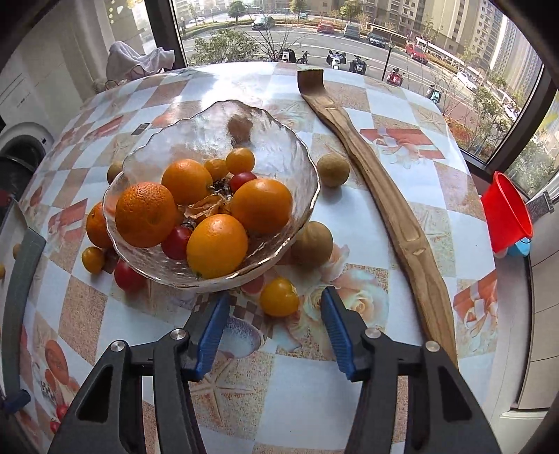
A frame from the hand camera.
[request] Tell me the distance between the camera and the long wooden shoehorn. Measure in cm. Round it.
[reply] 14
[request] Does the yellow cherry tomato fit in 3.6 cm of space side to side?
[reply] yep
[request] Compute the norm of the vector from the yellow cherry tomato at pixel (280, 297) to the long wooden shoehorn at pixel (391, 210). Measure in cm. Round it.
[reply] 10
